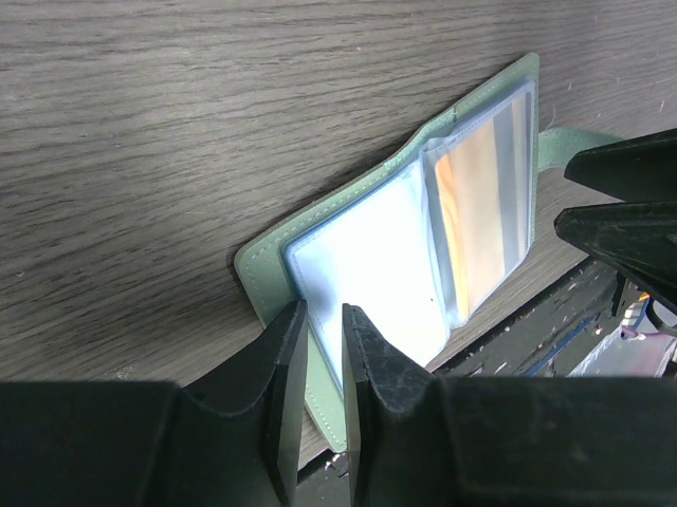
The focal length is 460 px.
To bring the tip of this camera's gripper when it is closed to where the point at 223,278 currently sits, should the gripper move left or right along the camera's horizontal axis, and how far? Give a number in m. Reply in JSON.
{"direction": "left", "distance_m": 0.027}

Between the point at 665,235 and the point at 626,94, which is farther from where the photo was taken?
the point at 626,94

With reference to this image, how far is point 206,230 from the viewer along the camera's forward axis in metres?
0.122

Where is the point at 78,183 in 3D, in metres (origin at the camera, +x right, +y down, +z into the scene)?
(-0.056, -0.015, 0.098)

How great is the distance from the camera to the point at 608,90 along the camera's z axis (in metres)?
0.266

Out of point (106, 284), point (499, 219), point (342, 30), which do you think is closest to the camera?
point (106, 284)

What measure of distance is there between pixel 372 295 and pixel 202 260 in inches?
2.66

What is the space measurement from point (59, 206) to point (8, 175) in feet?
0.036

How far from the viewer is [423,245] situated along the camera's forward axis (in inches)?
6.99

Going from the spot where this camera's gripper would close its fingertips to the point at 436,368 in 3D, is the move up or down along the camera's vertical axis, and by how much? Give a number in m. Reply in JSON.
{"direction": "down", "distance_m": 0.041}

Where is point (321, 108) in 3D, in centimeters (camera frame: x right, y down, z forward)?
(-0.5, -4.3, 13.4)

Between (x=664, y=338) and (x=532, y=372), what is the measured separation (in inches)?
18.65

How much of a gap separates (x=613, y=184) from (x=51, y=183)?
0.209 m

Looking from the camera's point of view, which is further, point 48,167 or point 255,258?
point 255,258

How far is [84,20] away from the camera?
0.293 ft

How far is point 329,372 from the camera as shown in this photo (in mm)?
167

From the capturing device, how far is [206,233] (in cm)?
12.2

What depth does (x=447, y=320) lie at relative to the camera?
20.6cm

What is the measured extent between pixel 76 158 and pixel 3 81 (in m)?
0.019

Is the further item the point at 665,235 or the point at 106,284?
the point at 665,235

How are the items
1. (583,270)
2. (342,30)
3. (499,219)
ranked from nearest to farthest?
1. (342,30)
2. (499,219)
3. (583,270)

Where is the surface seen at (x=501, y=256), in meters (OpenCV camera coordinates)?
(0.078, 0.001, 0.220)

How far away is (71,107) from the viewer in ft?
0.303

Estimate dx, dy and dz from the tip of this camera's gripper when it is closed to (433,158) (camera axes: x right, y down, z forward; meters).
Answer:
(0.040, -0.053, 0.015)

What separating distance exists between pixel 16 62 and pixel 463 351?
0.766 ft

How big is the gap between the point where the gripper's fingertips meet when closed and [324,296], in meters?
0.006

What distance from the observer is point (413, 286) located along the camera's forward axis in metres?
0.182
